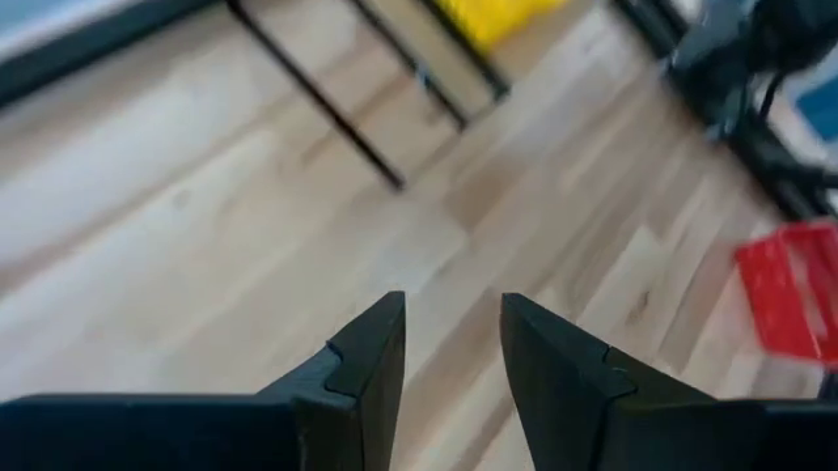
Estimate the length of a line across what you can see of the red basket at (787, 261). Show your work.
Real size ≈ 14.4 cm
Opposite edges: (786, 226), (786, 353)
Size in the image = 353 - 226 = 127 px
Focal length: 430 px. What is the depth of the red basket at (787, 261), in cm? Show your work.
Distance = focal length × real size / size in the image = 430 × 14.4 / 127 = 48.8 cm
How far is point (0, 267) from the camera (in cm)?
25.3
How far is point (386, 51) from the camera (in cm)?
38.8
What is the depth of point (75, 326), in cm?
26.0
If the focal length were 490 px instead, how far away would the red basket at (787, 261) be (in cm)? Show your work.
Distance = focal length × real size / size in the image = 490 × 14.4 / 127 = 55.6 cm
